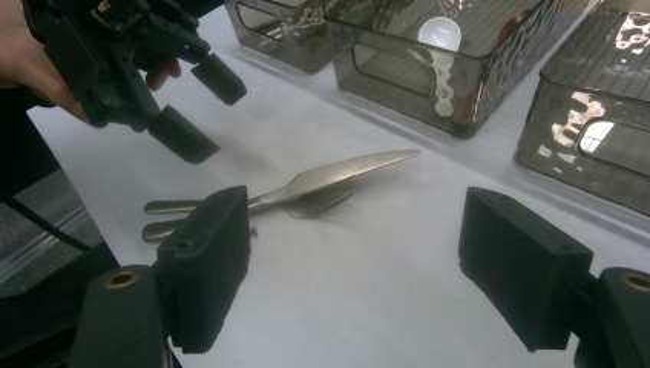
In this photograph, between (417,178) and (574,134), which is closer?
(574,134)

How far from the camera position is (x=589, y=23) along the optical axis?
0.775 feet

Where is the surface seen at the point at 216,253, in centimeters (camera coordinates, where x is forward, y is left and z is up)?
(7.5, 2.4, -1.6)

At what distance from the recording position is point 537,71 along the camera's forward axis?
31.4 centimetres

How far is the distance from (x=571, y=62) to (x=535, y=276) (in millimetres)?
259

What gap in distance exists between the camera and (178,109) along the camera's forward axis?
38.2 centimetres

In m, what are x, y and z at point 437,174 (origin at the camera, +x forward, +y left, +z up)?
(0.261, -0.089, 0.008)

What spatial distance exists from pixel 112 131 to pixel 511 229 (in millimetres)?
422

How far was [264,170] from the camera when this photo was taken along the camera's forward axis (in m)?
0.298

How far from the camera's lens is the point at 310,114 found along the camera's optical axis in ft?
1.102

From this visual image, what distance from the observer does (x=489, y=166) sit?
257 mm

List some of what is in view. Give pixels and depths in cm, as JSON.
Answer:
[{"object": "knife", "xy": [345, 170], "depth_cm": 25.5}, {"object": "fork", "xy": [327, 201], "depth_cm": 25.6}]

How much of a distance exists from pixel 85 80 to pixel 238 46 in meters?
0.299

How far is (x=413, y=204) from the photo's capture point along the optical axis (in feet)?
0.814

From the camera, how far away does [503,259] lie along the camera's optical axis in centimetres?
7.9

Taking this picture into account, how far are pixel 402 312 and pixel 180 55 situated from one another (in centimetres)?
23.7

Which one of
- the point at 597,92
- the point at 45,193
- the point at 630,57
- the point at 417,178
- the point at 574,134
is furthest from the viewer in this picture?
the point at 45,193

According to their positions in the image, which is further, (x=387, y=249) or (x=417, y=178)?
(x=417, y=178)
